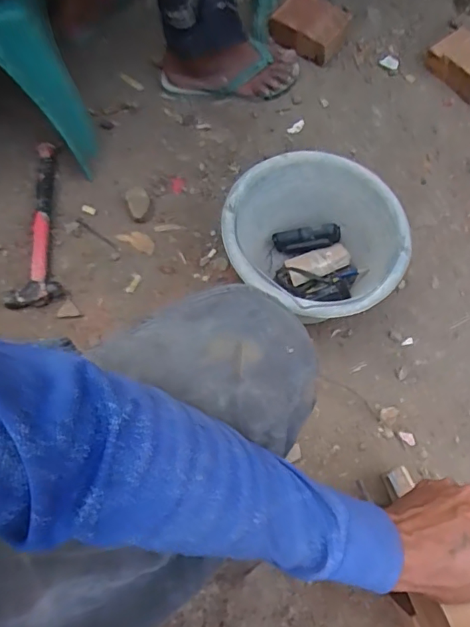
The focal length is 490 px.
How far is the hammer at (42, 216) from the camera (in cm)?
83.6
